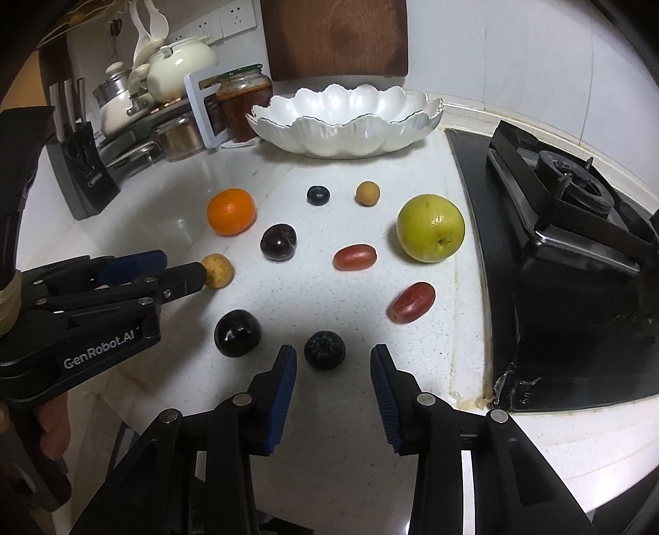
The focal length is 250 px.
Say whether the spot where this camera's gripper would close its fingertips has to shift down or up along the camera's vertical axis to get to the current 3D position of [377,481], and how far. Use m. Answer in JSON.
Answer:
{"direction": "down", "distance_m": 0.061}

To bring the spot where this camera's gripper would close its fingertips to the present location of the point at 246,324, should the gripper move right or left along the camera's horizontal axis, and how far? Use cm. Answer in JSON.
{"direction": "left", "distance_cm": 5.0}

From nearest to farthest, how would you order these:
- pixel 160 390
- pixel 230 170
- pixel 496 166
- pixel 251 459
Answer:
pixel 251 459 < pixel 160 390 < pixel 496 166 < pixel 230 170

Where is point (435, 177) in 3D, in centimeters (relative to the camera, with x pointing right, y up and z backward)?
(11.7, 11.9, -25.5)

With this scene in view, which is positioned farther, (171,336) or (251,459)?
(171,336)

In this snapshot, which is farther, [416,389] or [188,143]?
[188,143]

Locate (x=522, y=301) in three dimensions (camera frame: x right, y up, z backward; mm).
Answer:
(132, -13, -141)

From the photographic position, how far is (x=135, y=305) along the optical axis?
0.252 ft

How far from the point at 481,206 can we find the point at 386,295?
0.147 metres

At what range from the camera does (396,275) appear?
174 millimetres

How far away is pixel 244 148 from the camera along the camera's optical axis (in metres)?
0.378

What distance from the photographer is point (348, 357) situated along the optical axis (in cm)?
14.1

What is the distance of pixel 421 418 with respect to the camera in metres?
0.067

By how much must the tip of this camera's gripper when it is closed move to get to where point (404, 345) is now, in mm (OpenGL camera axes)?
(40, 0, -12)

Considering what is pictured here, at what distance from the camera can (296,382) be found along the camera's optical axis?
0.439ft

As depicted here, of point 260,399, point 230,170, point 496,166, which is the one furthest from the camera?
point 230,170

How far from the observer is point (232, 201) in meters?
0.200

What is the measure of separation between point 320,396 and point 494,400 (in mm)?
96

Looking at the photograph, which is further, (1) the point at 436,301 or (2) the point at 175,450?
(1) the point at 436,301

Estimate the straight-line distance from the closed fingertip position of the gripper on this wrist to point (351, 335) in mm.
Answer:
23

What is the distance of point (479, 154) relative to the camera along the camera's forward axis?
0.949ft

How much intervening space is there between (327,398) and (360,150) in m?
0.253

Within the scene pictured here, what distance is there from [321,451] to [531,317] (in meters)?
0.155

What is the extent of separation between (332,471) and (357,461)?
0.045 ft

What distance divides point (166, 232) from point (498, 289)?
0.330 metres

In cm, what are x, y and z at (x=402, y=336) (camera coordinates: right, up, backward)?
(4.1, -3.2, -14.4)

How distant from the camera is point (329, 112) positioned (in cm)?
39.1
